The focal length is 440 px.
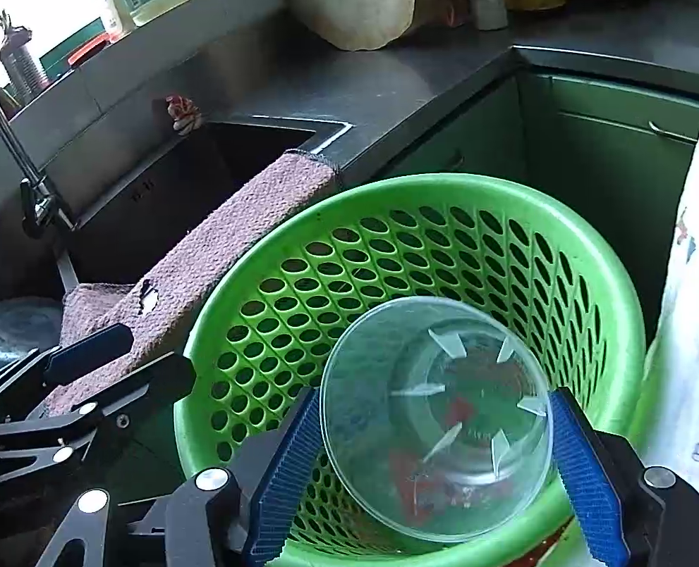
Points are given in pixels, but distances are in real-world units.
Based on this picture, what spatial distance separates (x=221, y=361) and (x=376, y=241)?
15.2 cm

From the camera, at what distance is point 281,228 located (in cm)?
32.6

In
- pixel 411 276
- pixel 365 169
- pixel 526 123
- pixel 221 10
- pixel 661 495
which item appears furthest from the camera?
pixel 221 10

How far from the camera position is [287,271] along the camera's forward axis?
1.093ft

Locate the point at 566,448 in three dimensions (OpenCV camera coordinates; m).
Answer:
(0.054, 0.043, 0.095)

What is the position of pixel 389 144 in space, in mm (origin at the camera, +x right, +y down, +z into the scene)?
(40, -151, 454)

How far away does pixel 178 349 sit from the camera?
351mm

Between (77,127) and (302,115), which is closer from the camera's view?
(302,115)

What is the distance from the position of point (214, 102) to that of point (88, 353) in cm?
70.7

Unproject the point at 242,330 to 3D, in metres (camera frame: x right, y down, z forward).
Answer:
(-0.080, 0.034, 0.312)

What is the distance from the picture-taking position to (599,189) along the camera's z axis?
608 millimetres

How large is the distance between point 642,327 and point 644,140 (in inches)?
18.93

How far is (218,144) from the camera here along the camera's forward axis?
2.401 feet

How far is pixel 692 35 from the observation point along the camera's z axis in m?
0.442

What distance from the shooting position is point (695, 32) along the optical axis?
45.2 cm

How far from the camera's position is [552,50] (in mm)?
506

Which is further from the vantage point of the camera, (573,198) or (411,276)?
(573,198)

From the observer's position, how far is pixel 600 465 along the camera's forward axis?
7.4 cm

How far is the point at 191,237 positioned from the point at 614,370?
390 millimetres

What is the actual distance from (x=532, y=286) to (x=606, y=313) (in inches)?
4.00

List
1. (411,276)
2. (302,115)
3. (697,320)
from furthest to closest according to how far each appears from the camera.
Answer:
1. (302,115)
2. (411,276)
3. (697,320)

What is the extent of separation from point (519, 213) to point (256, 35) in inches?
30.70

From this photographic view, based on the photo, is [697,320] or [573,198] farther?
[573,198]
